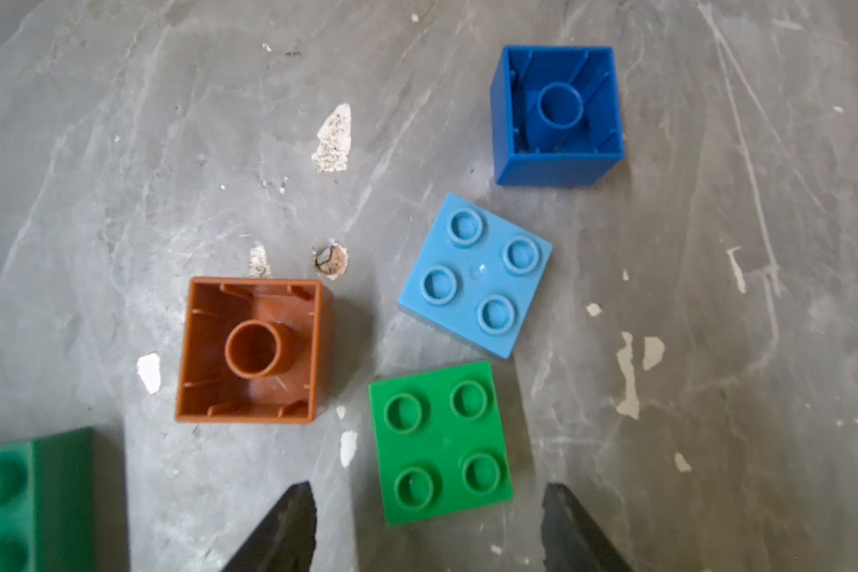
Pointing the fingers straight at the green square at (x=437, y=423) calls for a shift of 4 mm right and 8 mm up.
From the viewpoint of this photo, the green square at (x=437, y=423) is 106 mm away.
